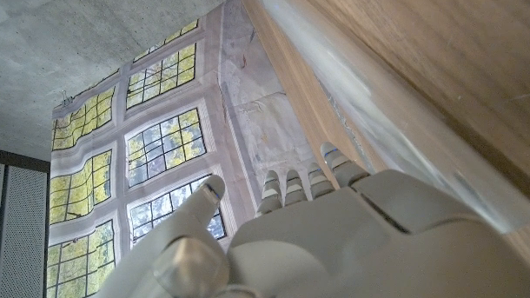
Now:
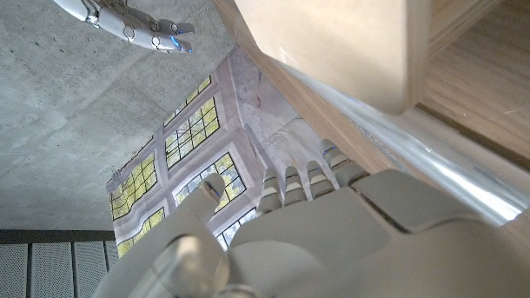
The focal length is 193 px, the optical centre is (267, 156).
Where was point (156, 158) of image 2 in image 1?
[116, 94]
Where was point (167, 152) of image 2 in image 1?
[129, 90]
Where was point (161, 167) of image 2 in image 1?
[118, 105]
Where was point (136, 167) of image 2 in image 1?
[92, 98]
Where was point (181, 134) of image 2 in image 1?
[149, 74]
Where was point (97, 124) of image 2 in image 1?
[50, 34]
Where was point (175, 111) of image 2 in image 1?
[150, 48]
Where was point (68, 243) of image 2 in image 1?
[1, 165]
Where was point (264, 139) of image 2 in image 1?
[239, 104]
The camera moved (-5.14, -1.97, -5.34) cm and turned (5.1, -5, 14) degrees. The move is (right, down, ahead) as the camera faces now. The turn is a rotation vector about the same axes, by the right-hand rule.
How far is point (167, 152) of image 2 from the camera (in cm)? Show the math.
In image 1: (129, 90)
Lens distortion: small, but non-square pixels can throw off triangulation
Estimated depth ≈ 86.9 cm
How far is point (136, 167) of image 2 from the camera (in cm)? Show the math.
In image 1: (92, 98)
Lens distortion: small, but non-square pixels can throw off triangulation
Estimated depth ≈ 93.8 cm
